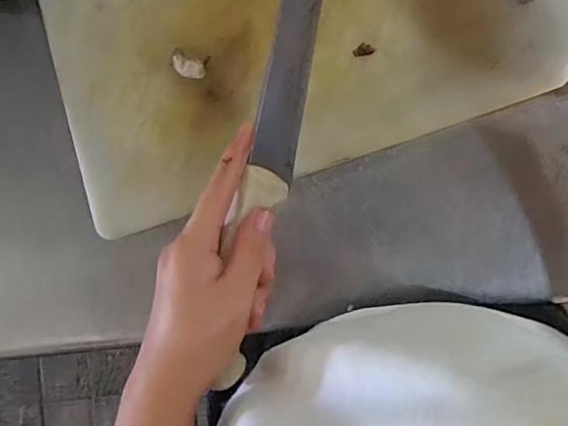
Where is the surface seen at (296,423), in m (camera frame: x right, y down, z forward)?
(0.005, 0.091, 0.238)

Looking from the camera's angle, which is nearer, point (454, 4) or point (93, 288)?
point (454, 4)

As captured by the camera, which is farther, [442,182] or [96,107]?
[96,107]

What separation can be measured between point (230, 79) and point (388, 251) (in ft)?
0.571

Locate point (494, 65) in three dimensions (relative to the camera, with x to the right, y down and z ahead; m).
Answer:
(0.149, -0.106, 0.365)

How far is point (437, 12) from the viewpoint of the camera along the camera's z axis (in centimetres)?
37.3

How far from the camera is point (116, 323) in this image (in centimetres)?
44.1

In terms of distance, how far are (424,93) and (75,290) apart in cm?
31.5

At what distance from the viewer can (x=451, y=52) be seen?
370 mm

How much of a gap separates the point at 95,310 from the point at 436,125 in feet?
1.008

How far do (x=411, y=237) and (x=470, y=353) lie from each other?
160 millimetres

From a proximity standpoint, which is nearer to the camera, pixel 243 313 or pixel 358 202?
pixel 243 313

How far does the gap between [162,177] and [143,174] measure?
0.62 inches

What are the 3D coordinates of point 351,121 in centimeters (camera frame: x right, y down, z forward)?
(5.0, -6.8, 38.3)

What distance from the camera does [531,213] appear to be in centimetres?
37.4

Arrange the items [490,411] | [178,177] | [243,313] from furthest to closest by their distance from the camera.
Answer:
1. [178,177]
2. [243,313]
3. [490,411]

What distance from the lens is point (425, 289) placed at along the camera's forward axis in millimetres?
381

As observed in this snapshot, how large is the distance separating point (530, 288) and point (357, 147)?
0.510ft

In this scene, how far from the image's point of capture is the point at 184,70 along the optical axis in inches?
15.52

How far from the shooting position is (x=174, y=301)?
0.291 m

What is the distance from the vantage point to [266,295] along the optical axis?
1.080 feet

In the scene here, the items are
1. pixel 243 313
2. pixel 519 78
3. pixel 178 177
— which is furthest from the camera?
pixel 178 177

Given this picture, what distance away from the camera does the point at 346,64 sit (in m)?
0.382
